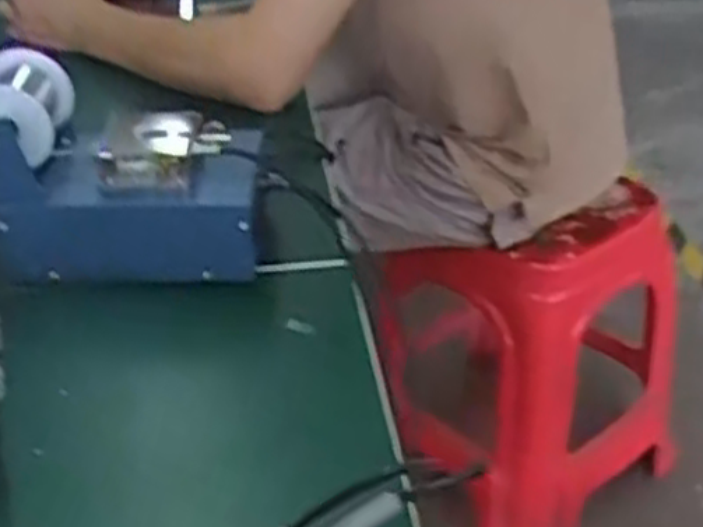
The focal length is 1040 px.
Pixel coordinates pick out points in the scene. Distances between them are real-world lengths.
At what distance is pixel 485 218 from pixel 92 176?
25.01 inches

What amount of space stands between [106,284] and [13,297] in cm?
6.8

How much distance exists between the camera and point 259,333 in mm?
758

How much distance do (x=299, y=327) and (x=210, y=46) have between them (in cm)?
43.6

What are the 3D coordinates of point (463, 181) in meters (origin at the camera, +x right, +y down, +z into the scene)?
(0.131, -0.096, 1.220)

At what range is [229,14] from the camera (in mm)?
998

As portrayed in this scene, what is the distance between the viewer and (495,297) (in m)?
1.331

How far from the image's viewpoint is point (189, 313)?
750 millimetres

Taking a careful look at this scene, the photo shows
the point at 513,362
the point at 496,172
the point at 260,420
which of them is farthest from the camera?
the point at 513,362

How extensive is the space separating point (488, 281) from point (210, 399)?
0.608 m

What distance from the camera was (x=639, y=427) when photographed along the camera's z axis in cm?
162.8

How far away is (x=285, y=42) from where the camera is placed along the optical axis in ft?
3.164

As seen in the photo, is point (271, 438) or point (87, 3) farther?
point (87, 3)

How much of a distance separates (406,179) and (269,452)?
521mm

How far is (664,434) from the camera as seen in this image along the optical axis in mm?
1613

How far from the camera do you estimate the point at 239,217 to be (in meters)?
0.704

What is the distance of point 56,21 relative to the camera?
111.2 cm

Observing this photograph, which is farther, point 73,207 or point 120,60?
point 120,60

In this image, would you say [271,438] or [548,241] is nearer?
[271,438]

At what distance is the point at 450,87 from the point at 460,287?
0.300 metres

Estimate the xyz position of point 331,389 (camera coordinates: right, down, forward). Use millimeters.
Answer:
(-15, 95, 788)

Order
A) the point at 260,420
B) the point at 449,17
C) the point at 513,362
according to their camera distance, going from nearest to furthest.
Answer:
the point at 260,420
the point at 449,17
the point at 513,362

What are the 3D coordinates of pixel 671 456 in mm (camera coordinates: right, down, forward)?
(488, 294, 1603)
